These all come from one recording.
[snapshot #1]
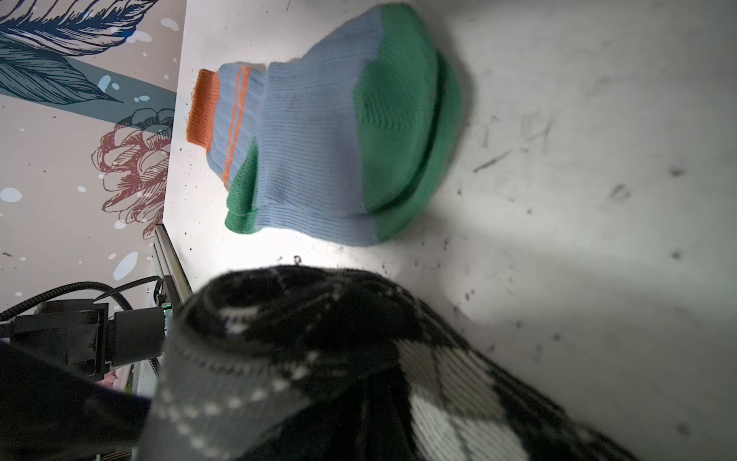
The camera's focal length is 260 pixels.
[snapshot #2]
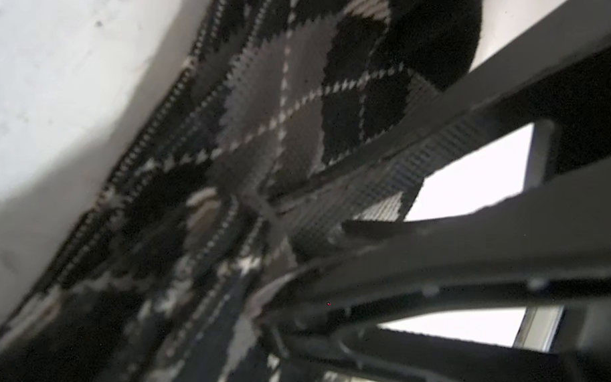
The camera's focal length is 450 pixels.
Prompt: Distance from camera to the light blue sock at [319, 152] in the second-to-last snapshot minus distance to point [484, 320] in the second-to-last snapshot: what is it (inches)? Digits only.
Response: 2.0

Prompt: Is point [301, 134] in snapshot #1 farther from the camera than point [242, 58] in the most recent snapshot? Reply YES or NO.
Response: YES.

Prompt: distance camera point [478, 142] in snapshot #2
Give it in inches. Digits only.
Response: 3.2

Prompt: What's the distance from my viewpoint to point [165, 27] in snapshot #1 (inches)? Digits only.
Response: 19.8

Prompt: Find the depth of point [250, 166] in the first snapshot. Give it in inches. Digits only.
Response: 7.2

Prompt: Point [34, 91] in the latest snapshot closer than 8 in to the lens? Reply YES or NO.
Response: YES.

